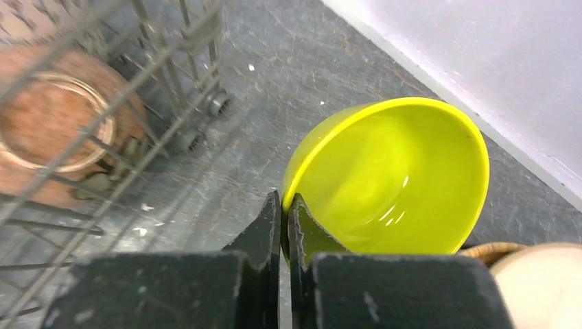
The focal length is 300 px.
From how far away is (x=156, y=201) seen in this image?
0.310 meters

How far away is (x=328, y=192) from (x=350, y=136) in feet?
0.125

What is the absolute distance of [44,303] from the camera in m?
0.271

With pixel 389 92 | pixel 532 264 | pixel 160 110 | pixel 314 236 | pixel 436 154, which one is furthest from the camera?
pixel 389 92

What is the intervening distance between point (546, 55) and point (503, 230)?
20.3 centimetres

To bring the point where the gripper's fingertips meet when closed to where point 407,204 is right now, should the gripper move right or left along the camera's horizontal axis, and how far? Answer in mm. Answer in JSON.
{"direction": "right", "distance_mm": 76}

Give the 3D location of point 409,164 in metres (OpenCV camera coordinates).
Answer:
(0.073, -0.001, 0.181)

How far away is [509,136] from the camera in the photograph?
15.83 inches

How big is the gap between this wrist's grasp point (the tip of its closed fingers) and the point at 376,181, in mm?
67

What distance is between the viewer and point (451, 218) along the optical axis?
170mm

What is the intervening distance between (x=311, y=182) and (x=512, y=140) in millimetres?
374

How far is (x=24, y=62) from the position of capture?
19.1 cm

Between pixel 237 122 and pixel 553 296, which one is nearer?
pixel 553 296

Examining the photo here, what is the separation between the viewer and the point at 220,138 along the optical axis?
1.110ft

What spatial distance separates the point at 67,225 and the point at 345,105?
0.330m

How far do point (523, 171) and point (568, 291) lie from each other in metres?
0.190

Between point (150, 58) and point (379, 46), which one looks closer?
point (150, 58)

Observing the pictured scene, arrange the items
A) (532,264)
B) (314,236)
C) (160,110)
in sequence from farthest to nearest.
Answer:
(160,110)
(532,264)
(314,236)

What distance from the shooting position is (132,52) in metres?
0.343

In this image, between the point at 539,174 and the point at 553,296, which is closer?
the point at 553,296

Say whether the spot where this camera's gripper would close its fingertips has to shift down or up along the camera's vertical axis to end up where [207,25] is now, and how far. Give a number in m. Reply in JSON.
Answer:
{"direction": "up", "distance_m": 0.115}

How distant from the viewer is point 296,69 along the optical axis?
0.377 metres

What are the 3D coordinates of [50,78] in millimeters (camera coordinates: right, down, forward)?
(-156, -57, 192)

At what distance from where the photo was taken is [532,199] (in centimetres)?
37.8

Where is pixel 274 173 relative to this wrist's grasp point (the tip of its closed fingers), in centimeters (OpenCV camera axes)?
(-1.6, -0.8, 18.7)

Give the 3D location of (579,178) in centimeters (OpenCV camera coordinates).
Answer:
(38.2, 1.7, 38.8)

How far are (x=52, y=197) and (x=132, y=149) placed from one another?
0.064 meters
